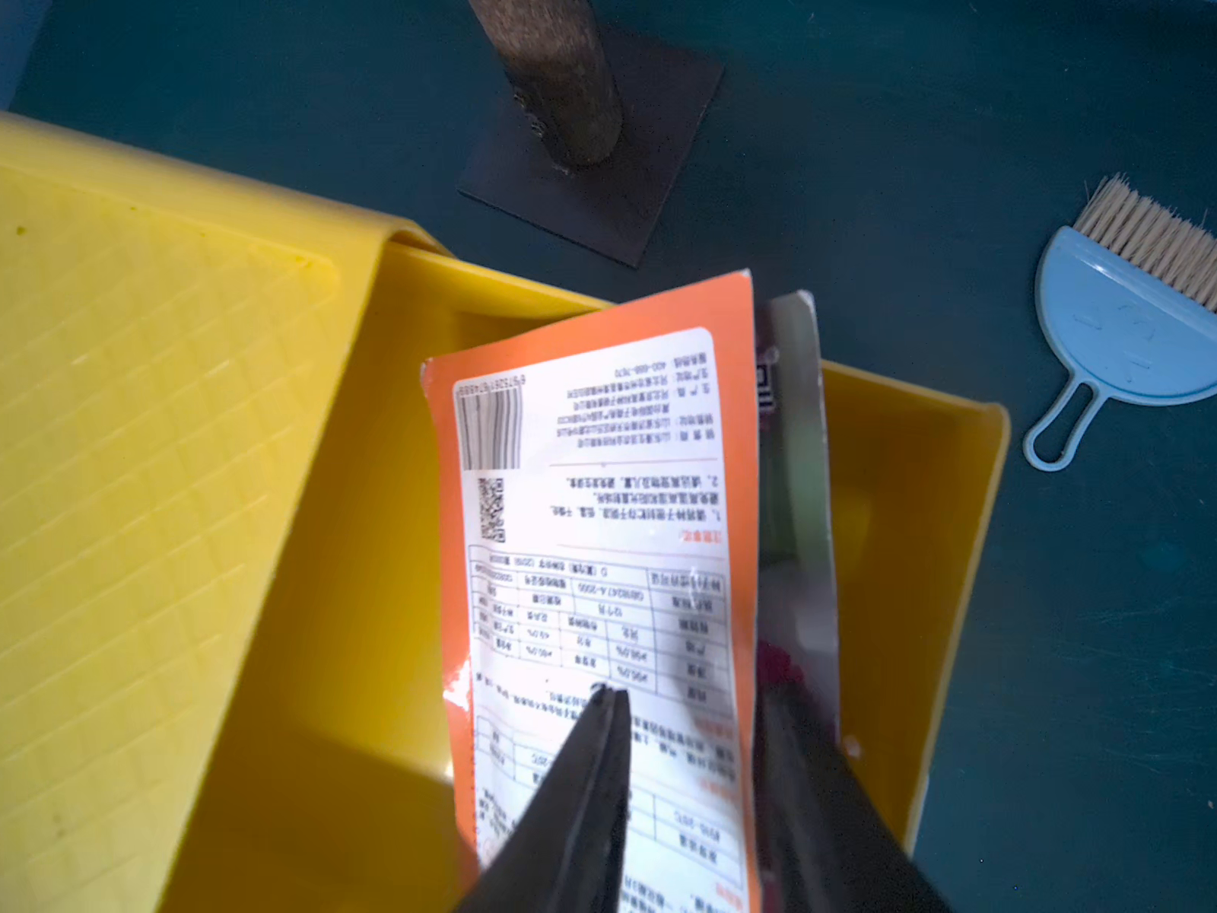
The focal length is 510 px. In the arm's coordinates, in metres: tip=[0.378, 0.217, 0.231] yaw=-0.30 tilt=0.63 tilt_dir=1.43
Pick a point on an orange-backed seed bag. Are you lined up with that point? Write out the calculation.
Orange-backed seed bag: pixel (604, 490)
Where the gripper would land if it went straight down: (711, 730)
Gap right in the picture ≈ -0.027 m
Gap up in the picture ≈ 0.042 m
Picture right, in the arm's axes = (cos(yaw), sin(yaw)) = (cos(-0.30), sin(-0.30)) = (0.955, -0.296)
Picture up, in the arm's axes = (-sin(yaw), cos(yaw)) = (0.296, 0.955)
Move = gap right × picture right + gap up × picture up = -0.027 × (0.955, -0.296) + 0.042 × (0.296, 0.955) = (-0.013, 0.048) m
Target = tip + move = (0.378, 0.217) + (-0.013, 0.048) = (0.365, 0.265) m
Length of the move = √((-0.013)² + 0.048²) = 0.050 m
Lined up (within 0.02 m)? 0.050 ≥ 0.02, so no
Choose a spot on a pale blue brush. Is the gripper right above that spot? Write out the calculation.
Pale blue brush: pixel (1141, 315)
Where the gripper would land if it went straight down: (711, 730)
Gap right in the picture ≈ 0.235 m
Gap up in the picture ≈ 0.149 m
Picture right, in the arm's axes = (cos(yaw), sin(yaw)) = (cos(-0.30), sin(-0.30)) = (0.955, -0.296)
Picture up, in the arm's axes = (-sin(yaw), cos(yaw)) = (0.296, 0.955)
Move = gap right × picture right + gap up × picture up = 0.235 × (0.955, -0.296) + 0.149 × (0.296, 0.955) = (0.269, 0.073) m
Target = tip + move = (0.378, 0.217) + (0.269, 0.073) = (0.647, 0.290) m
Length of the move = √(0.269² + 0.073²) = 0.279 m
Lined up (within 0.02 m)? 0.279 ≥ 0.02, so no
